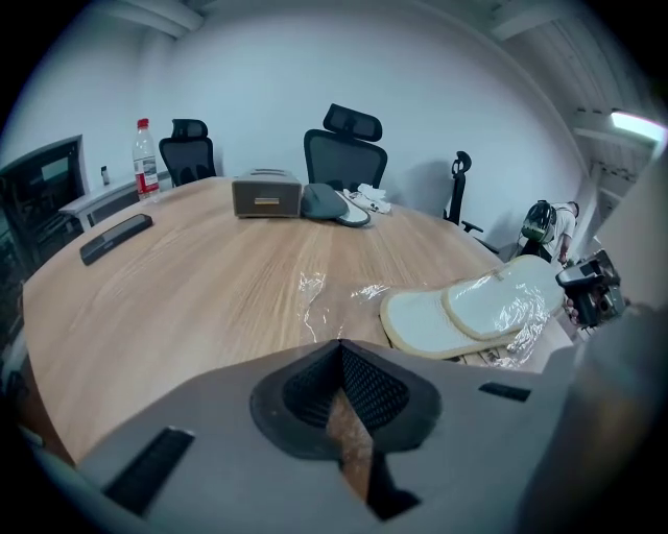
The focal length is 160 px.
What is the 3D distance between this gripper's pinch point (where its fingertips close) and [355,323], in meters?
0.025

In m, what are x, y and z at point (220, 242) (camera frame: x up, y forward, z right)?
(0.031, 0.188, -0.159)

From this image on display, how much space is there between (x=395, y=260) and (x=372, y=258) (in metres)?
0.040

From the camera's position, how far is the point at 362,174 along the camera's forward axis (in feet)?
2.902

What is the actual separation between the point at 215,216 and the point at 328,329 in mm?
292

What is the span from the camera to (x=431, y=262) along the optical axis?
259 millimetres

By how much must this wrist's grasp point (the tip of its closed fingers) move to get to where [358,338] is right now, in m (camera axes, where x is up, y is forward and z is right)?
(-0.011, 0.021, 0.012)

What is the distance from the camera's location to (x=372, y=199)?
18.04 inches

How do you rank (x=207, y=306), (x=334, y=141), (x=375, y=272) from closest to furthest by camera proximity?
(x=207, y=306), (x=375, y=272), (x=334, y=141)

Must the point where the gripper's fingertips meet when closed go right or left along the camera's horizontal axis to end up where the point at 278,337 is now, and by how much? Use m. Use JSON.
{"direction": "left", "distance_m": 0.052}

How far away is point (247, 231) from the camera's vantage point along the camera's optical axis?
225mm

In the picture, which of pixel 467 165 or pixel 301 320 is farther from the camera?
pixel 467 165

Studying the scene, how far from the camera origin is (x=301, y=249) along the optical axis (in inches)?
8.33

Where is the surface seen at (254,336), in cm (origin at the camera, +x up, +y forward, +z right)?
(-5.4, 10.5, -6.1)

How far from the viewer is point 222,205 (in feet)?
0.959

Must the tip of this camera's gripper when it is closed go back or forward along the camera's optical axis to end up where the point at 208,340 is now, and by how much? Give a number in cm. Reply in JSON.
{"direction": "back", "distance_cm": 1.9}

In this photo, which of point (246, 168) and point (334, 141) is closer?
point (334, 141)

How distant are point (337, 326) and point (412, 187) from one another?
1.540 m

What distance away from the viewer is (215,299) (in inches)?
4.72

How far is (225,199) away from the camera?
329 millimetres

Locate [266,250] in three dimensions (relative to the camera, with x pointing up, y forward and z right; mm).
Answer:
(18, 194, -90)

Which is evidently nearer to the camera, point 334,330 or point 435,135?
point 334,330

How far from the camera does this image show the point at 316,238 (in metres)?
0.246

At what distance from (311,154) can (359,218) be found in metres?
0.661

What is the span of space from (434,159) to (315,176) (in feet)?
3.730

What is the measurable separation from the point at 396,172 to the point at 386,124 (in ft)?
1.368

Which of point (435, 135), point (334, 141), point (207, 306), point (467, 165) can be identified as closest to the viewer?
point (207, 306)
